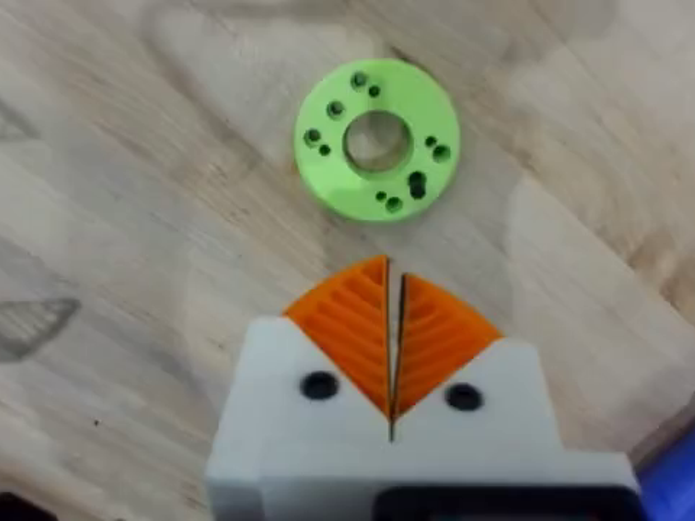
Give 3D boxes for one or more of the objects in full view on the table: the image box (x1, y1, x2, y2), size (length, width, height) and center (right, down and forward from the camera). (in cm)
- green ring disc: [294, 59, 460, 221], [8.6, 8.3, 2.2], [1.6, -6.6, 28.9] cm

